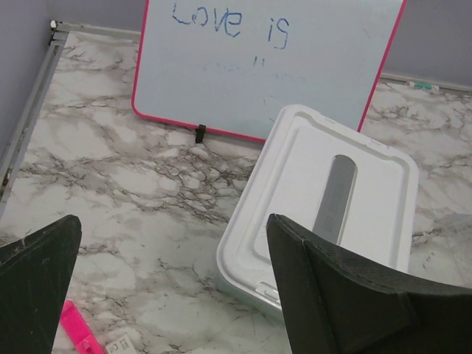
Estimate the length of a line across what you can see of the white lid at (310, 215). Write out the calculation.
True size ≈ 20.9 cm
Edges: (246, 186), (407, 261)
Size in pixels = √((407 - 246)² + (261 - 186)²) = 178 px
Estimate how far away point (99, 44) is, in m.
0.686
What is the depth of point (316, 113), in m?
0.470
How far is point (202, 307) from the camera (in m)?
0.465
